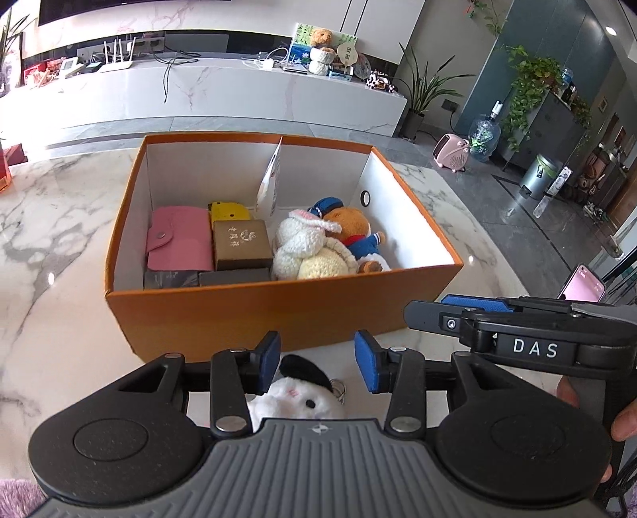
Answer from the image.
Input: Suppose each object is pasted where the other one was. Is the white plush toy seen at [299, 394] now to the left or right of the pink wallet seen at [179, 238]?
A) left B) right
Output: A
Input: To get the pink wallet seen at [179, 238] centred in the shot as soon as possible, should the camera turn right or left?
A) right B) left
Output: B
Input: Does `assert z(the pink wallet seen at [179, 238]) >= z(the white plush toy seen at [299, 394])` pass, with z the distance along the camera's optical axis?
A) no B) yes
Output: B
